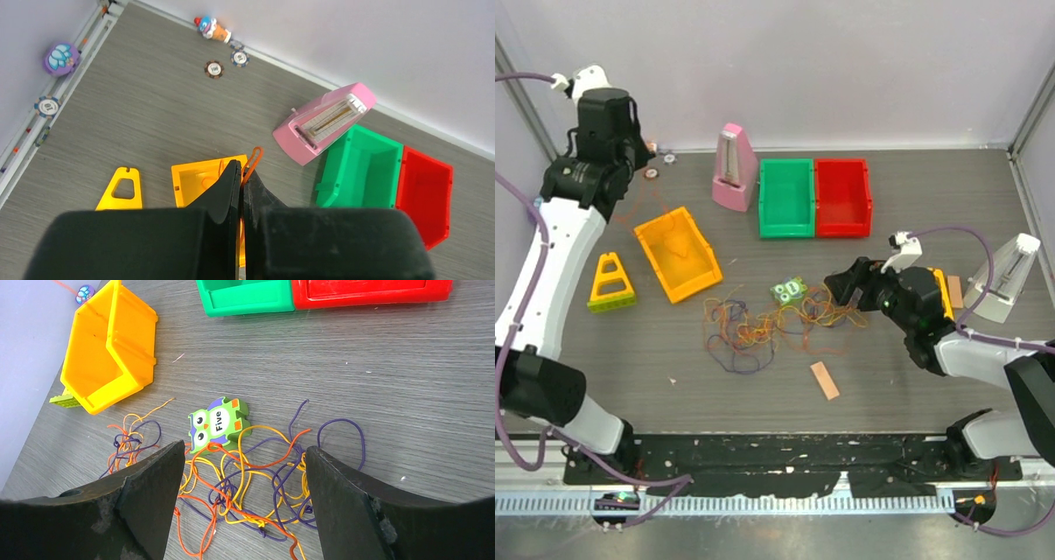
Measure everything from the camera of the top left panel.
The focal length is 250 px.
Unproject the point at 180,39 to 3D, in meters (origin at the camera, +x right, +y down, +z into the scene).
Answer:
(-0.139, -0.209, 0.519)

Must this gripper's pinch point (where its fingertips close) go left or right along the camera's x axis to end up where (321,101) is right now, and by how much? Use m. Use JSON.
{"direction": "right", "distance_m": 0.124}

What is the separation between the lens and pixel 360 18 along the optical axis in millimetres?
414

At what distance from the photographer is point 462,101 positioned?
51.4 cm

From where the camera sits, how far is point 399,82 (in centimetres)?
51.9

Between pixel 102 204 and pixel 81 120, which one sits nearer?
pixel 102 204

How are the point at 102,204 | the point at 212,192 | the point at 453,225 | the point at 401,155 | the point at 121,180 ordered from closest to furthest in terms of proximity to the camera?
the point at 212,192 → the point at 102,204 → the point at 121,180 → the point at 401,155 → the point at 453,225

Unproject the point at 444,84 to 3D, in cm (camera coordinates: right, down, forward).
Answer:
(38.5, -11.0, 48.8)

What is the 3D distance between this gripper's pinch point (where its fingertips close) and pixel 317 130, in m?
0.30

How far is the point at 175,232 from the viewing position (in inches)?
1.27

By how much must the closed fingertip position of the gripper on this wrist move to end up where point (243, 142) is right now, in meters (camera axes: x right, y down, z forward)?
(-0.004, -0.014, 0.348)

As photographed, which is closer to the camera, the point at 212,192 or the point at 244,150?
the point at 212,192

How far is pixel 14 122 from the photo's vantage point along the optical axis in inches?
17.03

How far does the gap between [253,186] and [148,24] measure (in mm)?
522

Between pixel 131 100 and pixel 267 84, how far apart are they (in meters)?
0.27

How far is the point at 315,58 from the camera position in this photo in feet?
1.75

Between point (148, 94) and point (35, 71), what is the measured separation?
0.636 ft

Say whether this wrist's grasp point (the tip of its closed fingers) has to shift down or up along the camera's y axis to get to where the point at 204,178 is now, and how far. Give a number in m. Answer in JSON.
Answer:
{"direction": "down", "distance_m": 0.050}

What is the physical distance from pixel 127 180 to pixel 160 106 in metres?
0.15

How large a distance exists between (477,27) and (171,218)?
0.52 m

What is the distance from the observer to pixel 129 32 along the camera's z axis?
1.632 ft

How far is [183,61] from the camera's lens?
1.669ft

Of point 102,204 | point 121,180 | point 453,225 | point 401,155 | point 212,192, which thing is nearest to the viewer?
point 212,192

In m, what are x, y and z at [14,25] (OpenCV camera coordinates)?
(-0.345, -0.170, 0.371)

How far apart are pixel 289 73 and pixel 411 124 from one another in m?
0.33

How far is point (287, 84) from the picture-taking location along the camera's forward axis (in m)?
0.55

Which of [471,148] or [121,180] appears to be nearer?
[121,180]
